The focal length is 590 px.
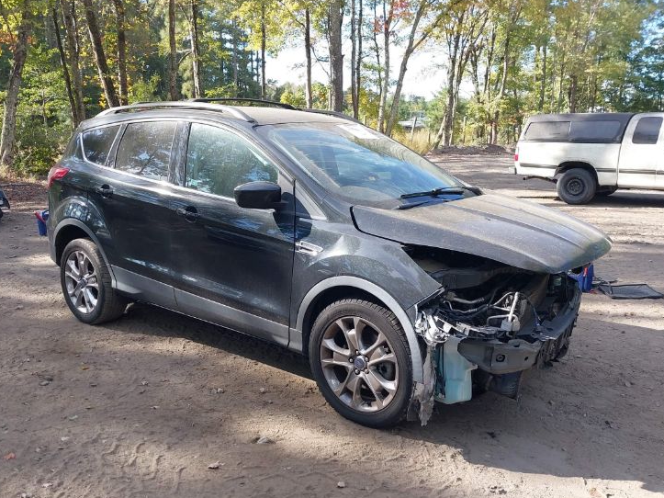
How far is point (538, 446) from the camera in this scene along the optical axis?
345 centimetres

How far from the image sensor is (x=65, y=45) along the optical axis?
22.5 m

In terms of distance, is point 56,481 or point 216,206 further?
point 216,206

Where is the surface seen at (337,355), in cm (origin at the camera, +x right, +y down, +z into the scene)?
(3, 65, 358)

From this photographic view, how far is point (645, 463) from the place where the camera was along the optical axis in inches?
130

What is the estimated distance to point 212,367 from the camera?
441cm

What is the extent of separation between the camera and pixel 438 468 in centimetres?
320

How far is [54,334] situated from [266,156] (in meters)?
2.62

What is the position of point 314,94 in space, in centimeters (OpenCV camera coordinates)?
(-119, -1041, 3977)

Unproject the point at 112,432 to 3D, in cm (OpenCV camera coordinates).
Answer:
(-132, 110, 345)

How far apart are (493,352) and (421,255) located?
2.21ft

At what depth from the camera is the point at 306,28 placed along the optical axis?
2719 centimetres

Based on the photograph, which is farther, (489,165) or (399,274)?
(489,165)

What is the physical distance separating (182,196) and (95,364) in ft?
4.80

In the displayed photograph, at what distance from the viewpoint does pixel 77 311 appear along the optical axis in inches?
209

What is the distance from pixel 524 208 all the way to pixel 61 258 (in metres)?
4.10

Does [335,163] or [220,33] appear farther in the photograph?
[220,33]

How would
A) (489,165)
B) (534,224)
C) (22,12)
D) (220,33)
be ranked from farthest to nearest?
1. (220,33)
2. (489,165)
3. (22,12)
4. (534,224)

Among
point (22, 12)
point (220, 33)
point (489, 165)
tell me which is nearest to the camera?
point (22, 12)

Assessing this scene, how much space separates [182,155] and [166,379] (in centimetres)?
167

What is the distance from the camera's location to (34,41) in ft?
60.9

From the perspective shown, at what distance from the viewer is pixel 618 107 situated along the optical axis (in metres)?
50.8

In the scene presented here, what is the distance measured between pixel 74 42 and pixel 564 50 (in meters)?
29.4
